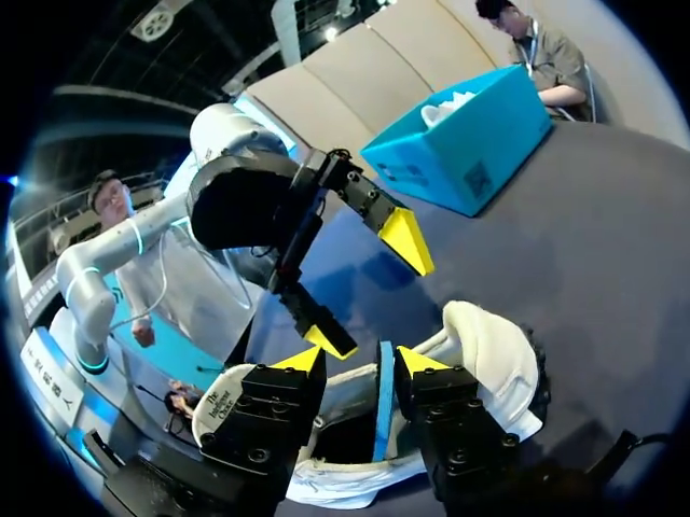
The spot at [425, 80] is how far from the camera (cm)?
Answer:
about 163.8 cm
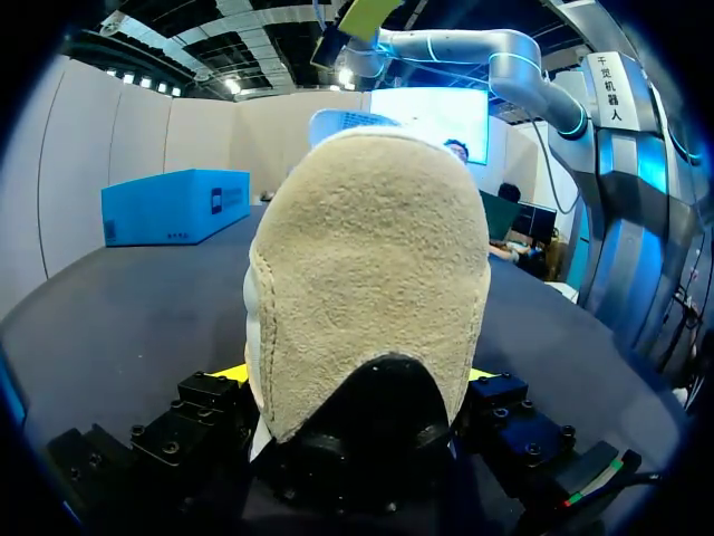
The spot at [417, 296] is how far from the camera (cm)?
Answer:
about 5.7 cm
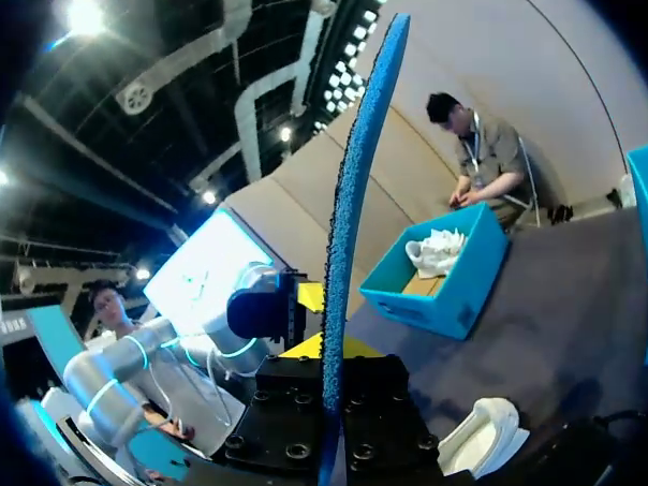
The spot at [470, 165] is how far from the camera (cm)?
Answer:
about 112.0 cm
